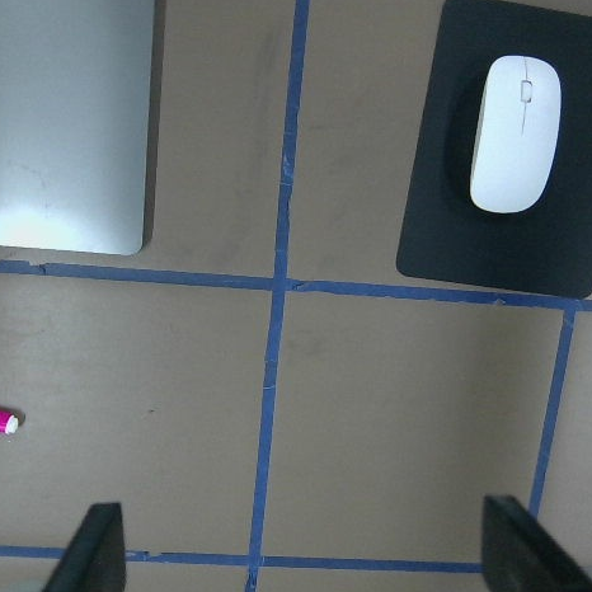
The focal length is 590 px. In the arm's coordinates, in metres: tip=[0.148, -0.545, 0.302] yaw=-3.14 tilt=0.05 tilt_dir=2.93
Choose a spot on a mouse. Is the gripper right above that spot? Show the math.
Mouse: pixel (516, 134)
Spot straight below the gripper: (250, 326)
Offset right in the picture: about 0.192 m
Offset up in the picture: about 0.141 m
Picture right, in the arm's axes = (cos(yaw), sin(yaw)) = (cos(-3.14), sin(-3.14)) = (-1.000, -0.002)
Picture up, in the arm's axes = (-sin(yaw), cos(yaw)) = (0.002, -1.000)
Move = offset right * picture right + offset up * picture up = 0.192 * (-1.000, -0.002) + 0.141 * (0.002, -1.000) = (-0.192, -0.141) m
Target = tip + move = (0.148, -0.545) + (-0.192, -0.141) = (-0.044, -0.686) m
Distance to move = sqrt((-0.192)^2 + (-0.141)^2) = 0.238 m
Lined up (within 0.02 m)? 0.238 >= 0.02, so no
